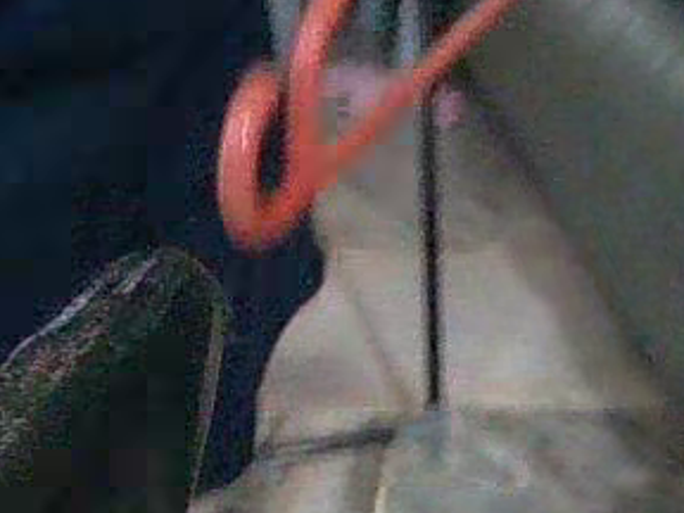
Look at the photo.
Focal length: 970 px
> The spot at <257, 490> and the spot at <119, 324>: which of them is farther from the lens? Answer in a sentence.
Comparing the spot at <119, 324> and the spot at <257, 490>, the more distant object is the spot at <257, 490>.
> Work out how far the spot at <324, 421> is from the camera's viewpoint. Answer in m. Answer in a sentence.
Measured from the camera, the spot at <324, 421> is 1.073 m away.
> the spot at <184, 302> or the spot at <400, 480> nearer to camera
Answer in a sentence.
Between the spot at <184, 302> and the spot at <400, 480>, the one closer to the camera is the spot at <184, 302>.
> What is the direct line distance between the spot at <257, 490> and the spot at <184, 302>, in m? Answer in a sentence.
The 3D distance between the spot at <257, 490> and the spot at <184, 302> comes to 0.939 m.
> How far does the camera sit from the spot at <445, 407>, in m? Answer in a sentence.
Relative to the camera, the spot at <445, 407> sits at a depth of 1.002 m.
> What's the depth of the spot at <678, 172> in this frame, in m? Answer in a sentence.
The camera is separated from the spot at <678, 172> by 0.957 m.
